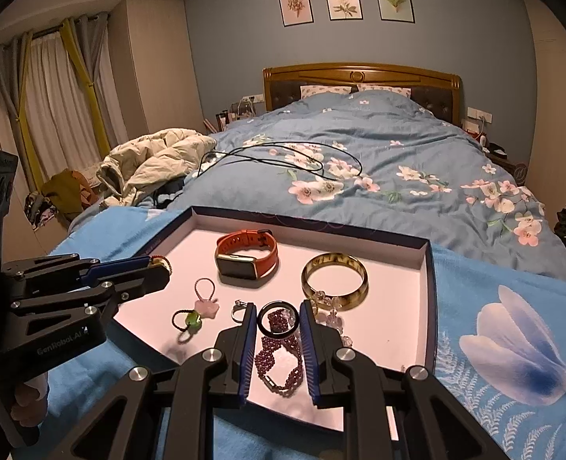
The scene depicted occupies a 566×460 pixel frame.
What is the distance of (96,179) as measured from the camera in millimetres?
1626

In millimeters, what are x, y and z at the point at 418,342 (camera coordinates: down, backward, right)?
(86, -154, 107)

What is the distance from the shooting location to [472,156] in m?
0.707

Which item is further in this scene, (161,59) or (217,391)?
(161,59)

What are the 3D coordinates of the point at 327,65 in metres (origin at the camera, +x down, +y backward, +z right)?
(-1.484, -1.782, 0.405)

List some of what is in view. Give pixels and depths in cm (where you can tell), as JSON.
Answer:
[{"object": "small silver ring", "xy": [238, 307]}, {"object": "black ring", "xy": [277, 320]}, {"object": "purple bead bracelet", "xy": [277, 356]}, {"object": "pink-and-green charm", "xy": [196, 316], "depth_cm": 19.1}]

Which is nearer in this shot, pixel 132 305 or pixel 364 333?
pixel 364 333

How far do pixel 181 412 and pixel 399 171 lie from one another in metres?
0.825

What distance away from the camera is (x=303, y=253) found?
25.7 centimetres

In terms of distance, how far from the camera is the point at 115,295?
11.1 centimetres

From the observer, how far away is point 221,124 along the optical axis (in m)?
2.275

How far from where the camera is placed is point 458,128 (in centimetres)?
113.5

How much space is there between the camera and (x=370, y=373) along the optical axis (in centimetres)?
6.2

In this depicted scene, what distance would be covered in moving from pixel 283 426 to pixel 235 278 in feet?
0.490

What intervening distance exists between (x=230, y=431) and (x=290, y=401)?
4.7cm

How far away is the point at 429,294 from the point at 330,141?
78.9 cm

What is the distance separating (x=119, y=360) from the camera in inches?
6.30

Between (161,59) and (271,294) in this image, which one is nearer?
(271,294)
